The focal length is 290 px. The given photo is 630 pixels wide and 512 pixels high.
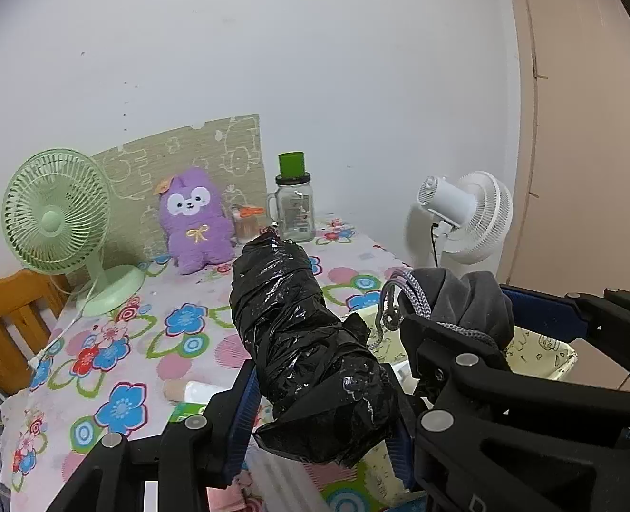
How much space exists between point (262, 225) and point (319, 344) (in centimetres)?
62.0

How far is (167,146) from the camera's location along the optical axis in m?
0.558

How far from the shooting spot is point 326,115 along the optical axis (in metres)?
0.676

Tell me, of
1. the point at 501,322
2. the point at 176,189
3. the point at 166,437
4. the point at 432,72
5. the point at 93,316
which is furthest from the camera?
the point at 432,72

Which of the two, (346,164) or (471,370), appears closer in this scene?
(471,370)

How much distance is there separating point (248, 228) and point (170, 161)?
24.1 centimetres

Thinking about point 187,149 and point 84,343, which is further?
point 187,149

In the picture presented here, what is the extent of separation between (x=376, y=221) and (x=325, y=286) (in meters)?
0.455

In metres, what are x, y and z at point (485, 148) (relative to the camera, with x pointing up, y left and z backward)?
(0.424, -0.631, -0.911)

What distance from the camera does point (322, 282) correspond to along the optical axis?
1.581ft

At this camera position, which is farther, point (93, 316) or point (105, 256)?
point (105, 256)

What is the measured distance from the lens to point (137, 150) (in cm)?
53.0

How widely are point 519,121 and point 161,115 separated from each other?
125.7 cm

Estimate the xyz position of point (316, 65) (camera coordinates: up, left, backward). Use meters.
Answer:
(0.469, -0.004, -0.608)

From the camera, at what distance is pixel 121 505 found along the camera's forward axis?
0.117 feet

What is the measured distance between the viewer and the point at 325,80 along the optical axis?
0.633 meters

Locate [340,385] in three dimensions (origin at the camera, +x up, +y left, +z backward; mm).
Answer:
(-38, -8, -79)

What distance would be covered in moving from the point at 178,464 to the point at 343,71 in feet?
2.597

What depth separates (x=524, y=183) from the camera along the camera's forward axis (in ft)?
3.199

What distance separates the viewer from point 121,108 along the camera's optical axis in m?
0.473

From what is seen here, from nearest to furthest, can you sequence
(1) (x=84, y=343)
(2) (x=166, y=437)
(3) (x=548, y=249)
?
1. (2) (x=166, y=437)
2. (1) (x=84, y=343)
3. (3) (x=548, y=249)

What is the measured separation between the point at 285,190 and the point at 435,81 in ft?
2.007

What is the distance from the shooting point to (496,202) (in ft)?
2.178
